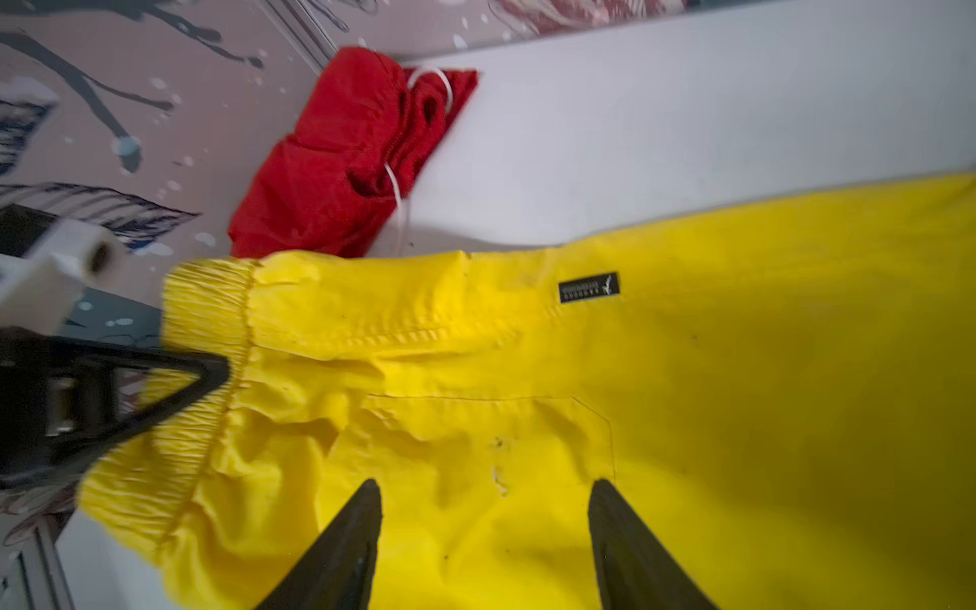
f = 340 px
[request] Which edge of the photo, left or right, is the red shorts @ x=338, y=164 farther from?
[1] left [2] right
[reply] [2] right
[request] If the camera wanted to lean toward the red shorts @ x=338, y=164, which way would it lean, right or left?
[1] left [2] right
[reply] [1] left
